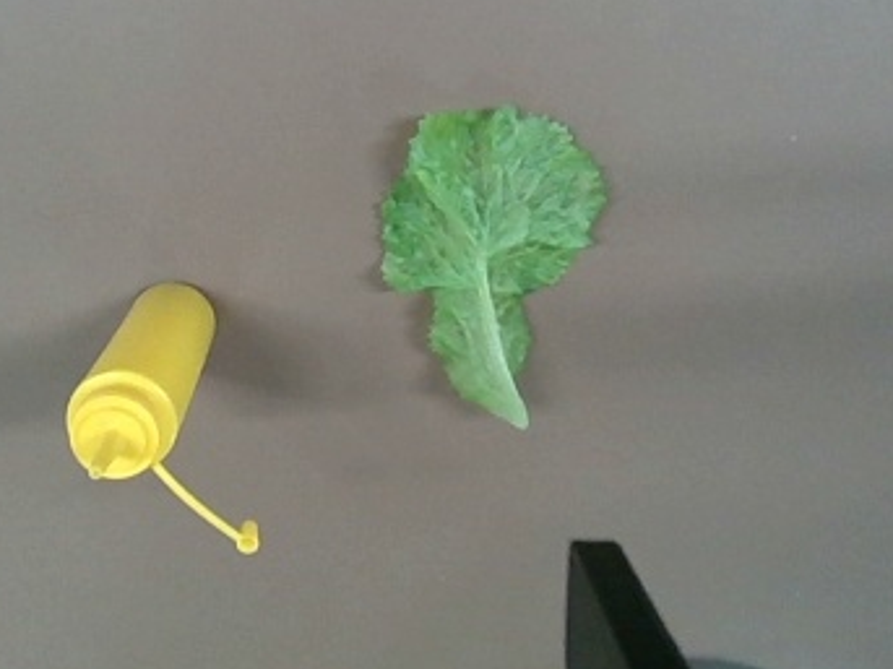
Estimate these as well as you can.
If a laser dot intended for the leaf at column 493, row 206 fell on the yellow squeeze bottle at column 123, row 415, would the dot be off to the right or left of where it should be?
=> left
Wiping the photo from its right edge toward its left edge, which gets reached sooner, the leaf or the yellow squeeze bottle at column 123, row 415?
=> the leaf
Rotate this image 180 degrees: would the yellow squeeze bottle at column 123, row 415 then appear lower than the leaf?
=> no
